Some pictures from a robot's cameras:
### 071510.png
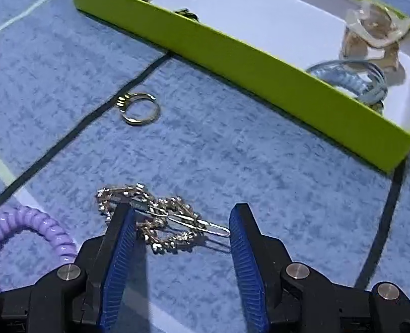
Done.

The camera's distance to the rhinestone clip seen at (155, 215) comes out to 13.5 cm.
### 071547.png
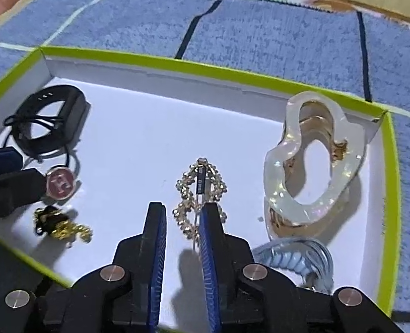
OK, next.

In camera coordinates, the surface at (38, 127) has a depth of 20.5 cm.
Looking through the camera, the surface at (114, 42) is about 26.9 cm away.
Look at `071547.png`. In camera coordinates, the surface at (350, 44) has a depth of 24.5 cm.
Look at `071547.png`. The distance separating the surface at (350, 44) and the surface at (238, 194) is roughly 18.3 cm.
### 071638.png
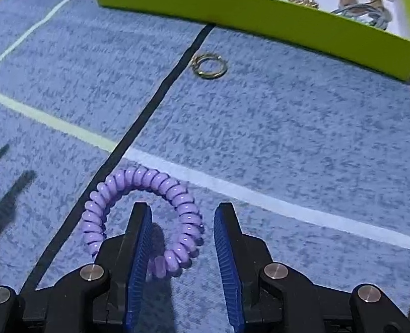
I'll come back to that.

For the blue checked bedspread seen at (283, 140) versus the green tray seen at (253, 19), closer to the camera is the blue checked bedspread.
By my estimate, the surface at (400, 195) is 13.9 cm from the camera.
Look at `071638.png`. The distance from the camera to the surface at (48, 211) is 13.7 cm.
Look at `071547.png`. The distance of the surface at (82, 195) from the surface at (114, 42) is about 16.4 cm.
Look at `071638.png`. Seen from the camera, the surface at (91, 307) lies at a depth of 6.9 cm.
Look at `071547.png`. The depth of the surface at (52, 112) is 22.2 cm.
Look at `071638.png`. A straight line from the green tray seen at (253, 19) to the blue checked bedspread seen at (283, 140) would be 10.0 cm long.
